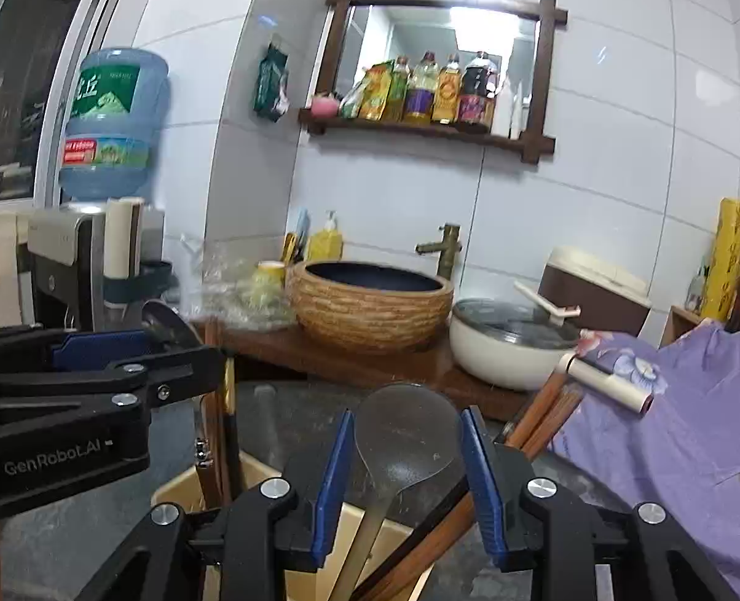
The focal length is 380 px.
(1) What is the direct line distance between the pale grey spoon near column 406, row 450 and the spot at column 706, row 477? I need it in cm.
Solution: 65.2 cm
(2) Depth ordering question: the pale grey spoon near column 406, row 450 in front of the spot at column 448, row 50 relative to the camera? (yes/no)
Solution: Yes.
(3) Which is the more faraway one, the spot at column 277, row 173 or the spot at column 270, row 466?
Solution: The spot at column 277, row 173 is the farther one.
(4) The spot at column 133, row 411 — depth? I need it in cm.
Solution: 7.4 cm from the camera.
